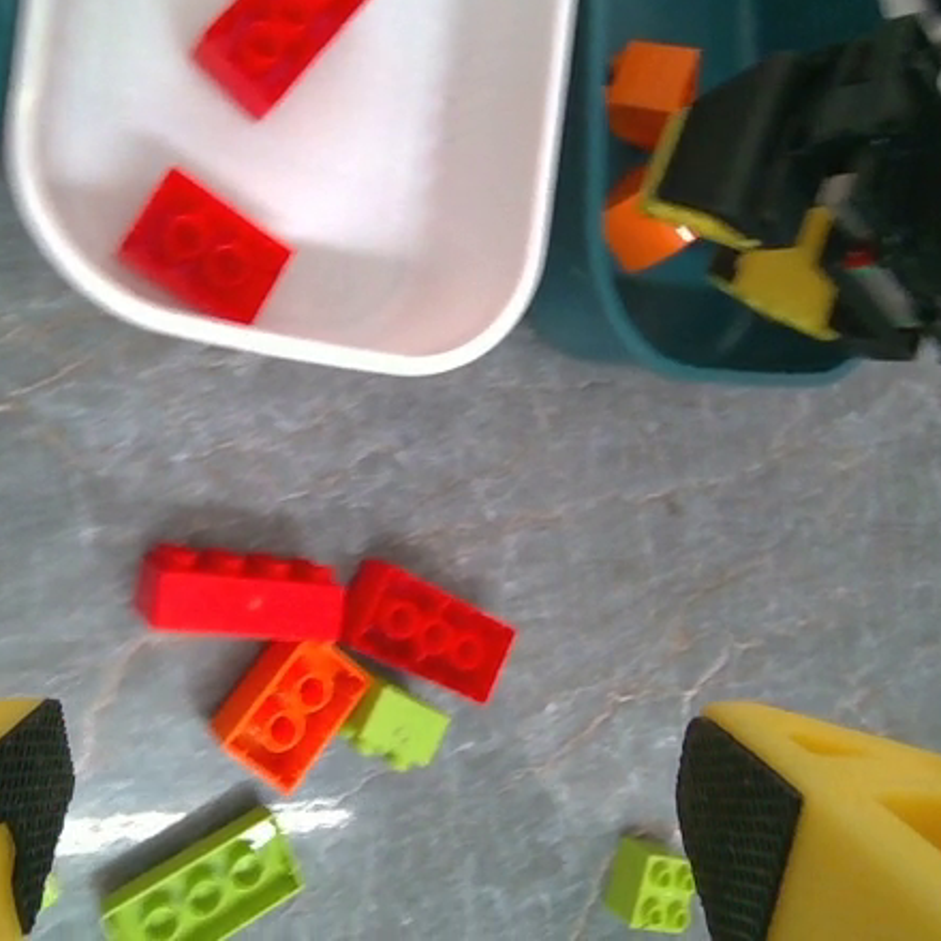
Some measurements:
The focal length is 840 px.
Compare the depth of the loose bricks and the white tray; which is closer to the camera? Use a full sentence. Depth-wise, of the loose bricks and the white tray, the nearer is the loose bricks.
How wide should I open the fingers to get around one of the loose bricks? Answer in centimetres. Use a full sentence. A grasp on one of the loose bricks requires a jaw opening of about 2.7 centimetres.
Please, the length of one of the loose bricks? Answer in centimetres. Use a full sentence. The actual length of one of the loose bricks is close to 6.7 centimetres.
